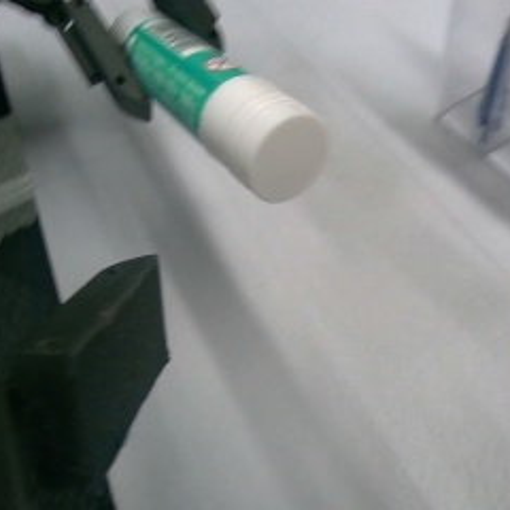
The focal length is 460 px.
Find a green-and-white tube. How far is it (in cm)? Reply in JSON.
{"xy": [262, 132], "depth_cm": 11.3}
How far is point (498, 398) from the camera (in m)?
0.191
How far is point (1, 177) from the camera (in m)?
1.321
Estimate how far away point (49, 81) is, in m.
0.351
